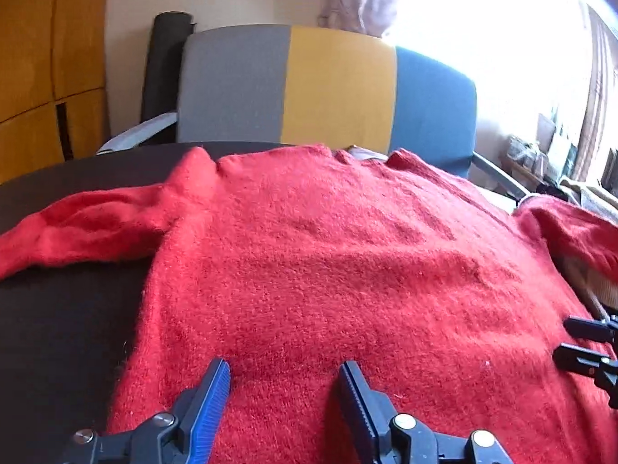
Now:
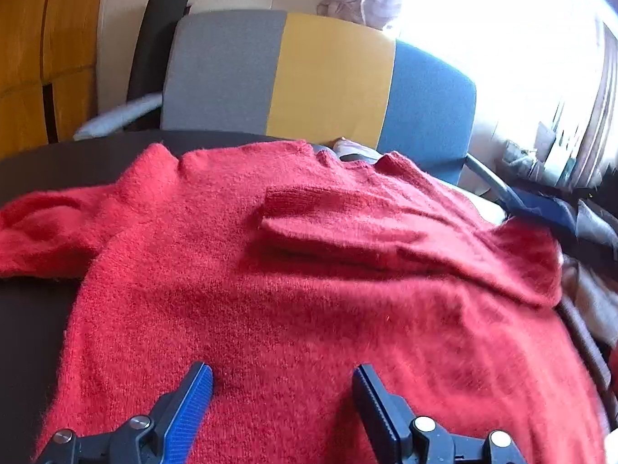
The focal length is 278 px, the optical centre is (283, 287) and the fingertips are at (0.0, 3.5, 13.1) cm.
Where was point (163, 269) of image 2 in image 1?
[227, 246]
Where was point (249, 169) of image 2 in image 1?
[281, 168]
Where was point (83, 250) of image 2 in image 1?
[150, 230]
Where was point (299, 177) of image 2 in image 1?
[325, 173]
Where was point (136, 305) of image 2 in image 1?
[207, 272]
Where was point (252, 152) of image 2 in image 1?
[278, 155]
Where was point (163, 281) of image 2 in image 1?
[229, 255]
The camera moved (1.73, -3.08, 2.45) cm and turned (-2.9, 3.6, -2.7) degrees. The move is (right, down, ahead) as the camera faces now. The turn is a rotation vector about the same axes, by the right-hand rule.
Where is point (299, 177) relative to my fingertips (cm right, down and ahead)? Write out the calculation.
Match in image 1: (325, 173)
Lens distortion: too large to triangulate
Depth ≈ 24.3 cm
Right of the camera ≈ 1.5 cm
Down from the camera ≈ -10.1 cm
From the fingertips = (right, down, depth) - fingertips = (1.5, -10.1, 24.3) - (0.0, 3.5, 13.1) = (1.5, -13.6, 11.2) cm
Between the fingers? no
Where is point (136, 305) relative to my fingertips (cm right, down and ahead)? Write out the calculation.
Match in image 1: (207, 272)
Lens distortion: noticeable, but triangulation still works here
Corrected for the turn = (207, 272) rotated by (2.9, -3.6, 2.7) degrees = (189, 253)
Parallax in x = 189 - 136 = 53 px
Pixels from centre = 189 - 283 = -94 px
Depth = (focal length * move right - pixels from centre * move ahead) / parallax = (278 * 1.73 - (-94) * 2.45) / 53 = (480.94 - (-230.3)) / 53 = 711.24 / 53 = 13.4 cm
Right of the camera ≈ -7.9 cm
Down from the camera ≈ 1.0 cm
From the fingertips = (right, down, depth) - fingertips = (-7.9, 1.0, 13.4) - (0.0, 3.5, 13.1) = (-7.9, -2.5, 0.3) cm
Between the fingers? no
